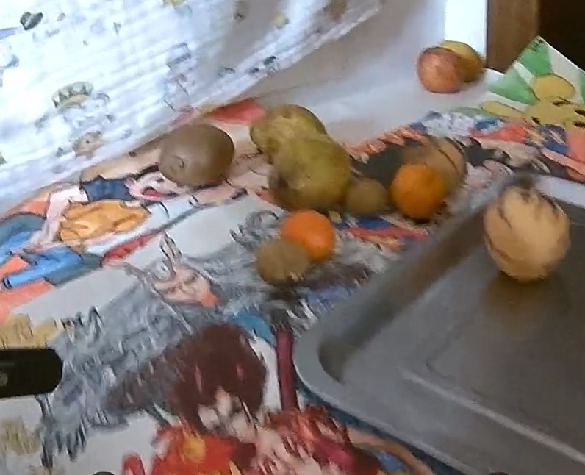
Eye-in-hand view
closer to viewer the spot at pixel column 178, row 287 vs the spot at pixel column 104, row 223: the spot at pixel column 178, row 287
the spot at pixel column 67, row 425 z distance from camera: 213 millimetres
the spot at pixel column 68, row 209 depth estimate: 426 millimetres
